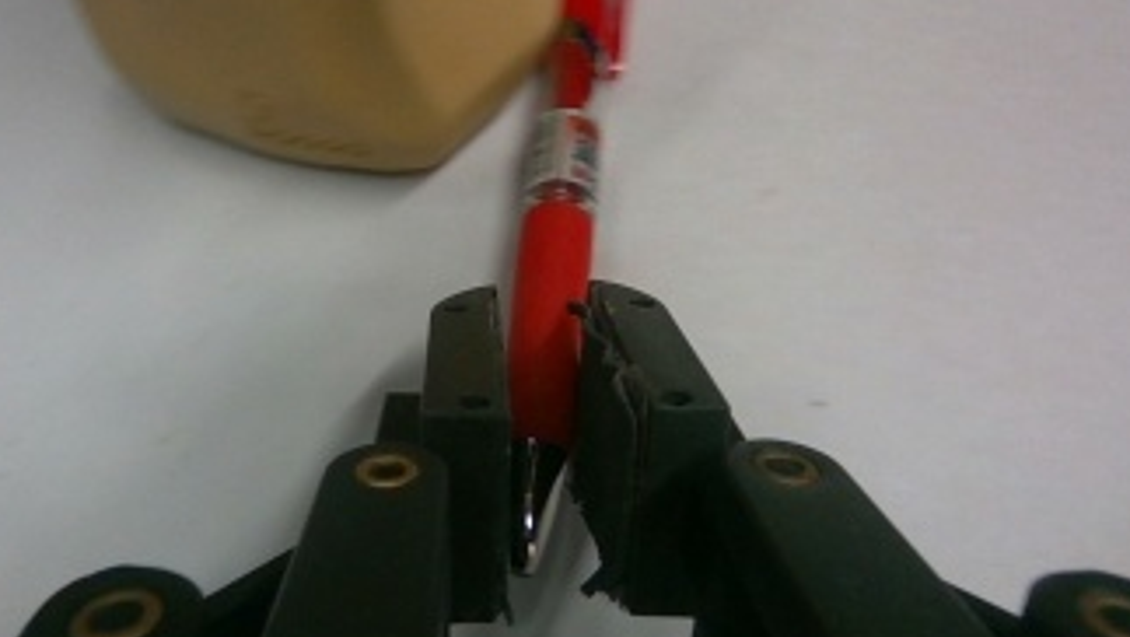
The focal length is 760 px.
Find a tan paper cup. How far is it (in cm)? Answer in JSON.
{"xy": [302, 26], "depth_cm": 10.3}
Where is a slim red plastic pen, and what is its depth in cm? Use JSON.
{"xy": [551, 257], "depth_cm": 9.9}
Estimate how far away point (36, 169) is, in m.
0.135
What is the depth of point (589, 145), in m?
0.123
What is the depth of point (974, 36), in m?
0.150
